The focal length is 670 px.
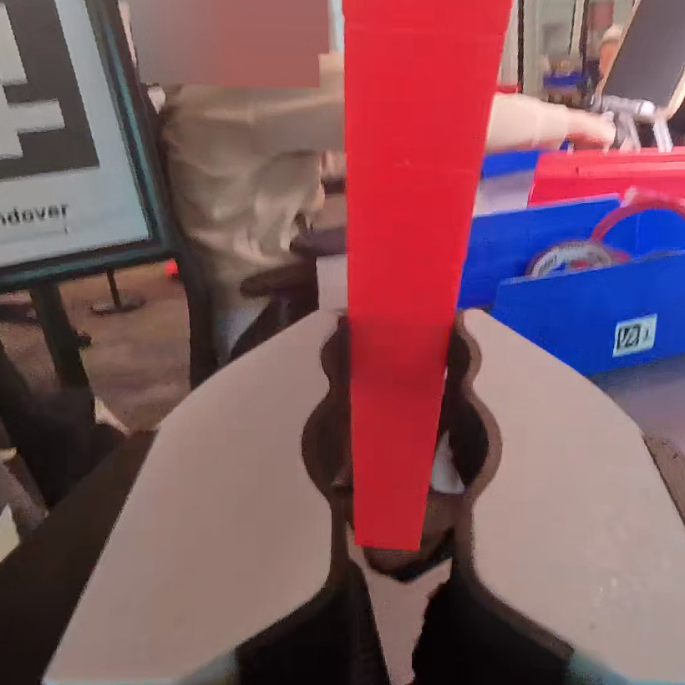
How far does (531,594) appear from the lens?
70 millimetres

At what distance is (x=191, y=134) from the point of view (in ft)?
3.253

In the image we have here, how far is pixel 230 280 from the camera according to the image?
119.0 centimetres

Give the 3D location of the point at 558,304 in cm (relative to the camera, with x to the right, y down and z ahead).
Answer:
(17.4, -2.9, 51.8)

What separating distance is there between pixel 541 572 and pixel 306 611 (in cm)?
2.6

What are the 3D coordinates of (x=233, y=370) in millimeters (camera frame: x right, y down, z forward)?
(-17, 5, 110)

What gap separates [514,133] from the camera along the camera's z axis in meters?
1.401

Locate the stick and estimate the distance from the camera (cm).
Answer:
(417, 81), 8.7 cm

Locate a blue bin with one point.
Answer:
(642, 307)

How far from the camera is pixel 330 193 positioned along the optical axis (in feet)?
4.552

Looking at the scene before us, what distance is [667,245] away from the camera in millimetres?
729

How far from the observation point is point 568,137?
4.685 feet

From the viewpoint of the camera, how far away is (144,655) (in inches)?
2.63
